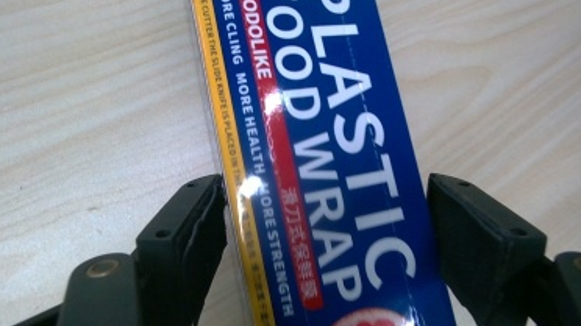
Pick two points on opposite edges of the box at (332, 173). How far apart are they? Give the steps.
True span ≈ 4.9 cm
Edge pixels: (229, 195), (414, 157)
Apparent span = √((414 - 229)² + (195 - 157)²) = 189 px
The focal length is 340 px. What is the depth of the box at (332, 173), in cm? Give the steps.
Depth = focal length × true span / apparent span = 340 × 4.9 / 189 = 8.8 cm
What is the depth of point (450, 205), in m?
0.08
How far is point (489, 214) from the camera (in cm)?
7.2
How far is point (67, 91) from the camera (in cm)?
12.6
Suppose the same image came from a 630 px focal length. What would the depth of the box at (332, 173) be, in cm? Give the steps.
Depth = focal length × true span / apparent span = 630 × 4.9 / 189 = 16.3 cm
